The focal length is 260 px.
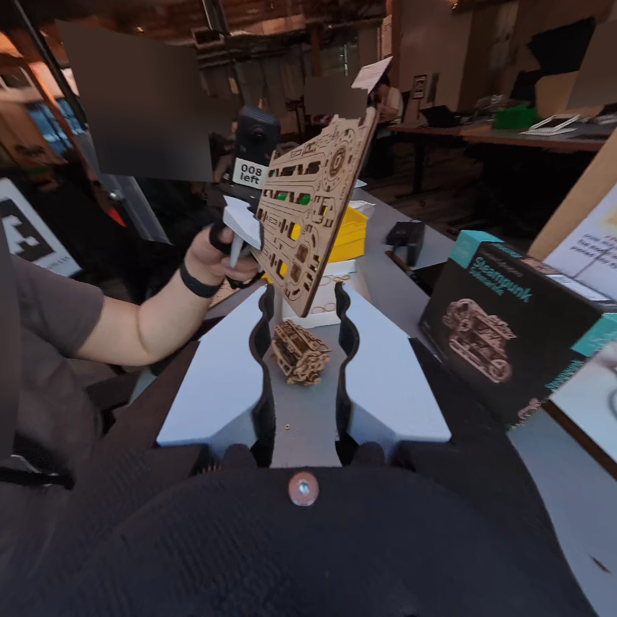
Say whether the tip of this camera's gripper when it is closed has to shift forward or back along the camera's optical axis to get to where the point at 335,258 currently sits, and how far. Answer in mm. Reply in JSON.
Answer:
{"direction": "forward", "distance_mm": 519}

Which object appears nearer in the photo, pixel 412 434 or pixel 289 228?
pixel 412 434

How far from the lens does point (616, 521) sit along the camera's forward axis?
23.8cm

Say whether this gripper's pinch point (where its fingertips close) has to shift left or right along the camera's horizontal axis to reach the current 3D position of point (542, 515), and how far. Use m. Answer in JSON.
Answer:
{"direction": "right", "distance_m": 0.047}

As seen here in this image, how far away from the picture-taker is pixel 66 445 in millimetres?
342

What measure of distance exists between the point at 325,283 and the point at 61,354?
0.489 m

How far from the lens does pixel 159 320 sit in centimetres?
42.2

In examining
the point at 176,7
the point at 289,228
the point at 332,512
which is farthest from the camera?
the point at 176,7

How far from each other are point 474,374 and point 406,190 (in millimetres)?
3476

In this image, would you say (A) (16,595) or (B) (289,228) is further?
(A) (16,595)

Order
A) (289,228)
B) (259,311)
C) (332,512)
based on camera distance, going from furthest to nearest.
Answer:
(289,228) > (259,311) > (332,512)

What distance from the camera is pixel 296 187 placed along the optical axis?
17.9 centimetres

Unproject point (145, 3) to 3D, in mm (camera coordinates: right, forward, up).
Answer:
(-2222, 3526, 4152)

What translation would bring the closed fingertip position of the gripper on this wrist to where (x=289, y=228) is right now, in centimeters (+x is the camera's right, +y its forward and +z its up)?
(-1.1, 2.3, 4.2)

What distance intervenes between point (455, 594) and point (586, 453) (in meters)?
0.389

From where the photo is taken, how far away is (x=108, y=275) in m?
2.594

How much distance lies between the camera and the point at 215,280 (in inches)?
14.73

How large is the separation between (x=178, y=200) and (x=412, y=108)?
5124 millimetres

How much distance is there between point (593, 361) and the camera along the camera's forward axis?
0.358m

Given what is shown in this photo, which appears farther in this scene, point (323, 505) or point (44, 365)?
point (44, 365)

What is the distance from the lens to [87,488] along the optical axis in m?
0.054

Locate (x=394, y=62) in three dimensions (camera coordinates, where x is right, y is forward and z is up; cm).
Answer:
(137.7, 413.1, 392.1)

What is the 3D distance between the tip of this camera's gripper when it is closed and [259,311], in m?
0.051

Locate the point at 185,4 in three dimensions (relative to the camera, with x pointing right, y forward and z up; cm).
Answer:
(-234.5, 492.6, 579.4)

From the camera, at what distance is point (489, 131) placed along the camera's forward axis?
1.803 m

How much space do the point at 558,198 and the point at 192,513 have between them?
8.246ft

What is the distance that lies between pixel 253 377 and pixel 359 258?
649 millimetres
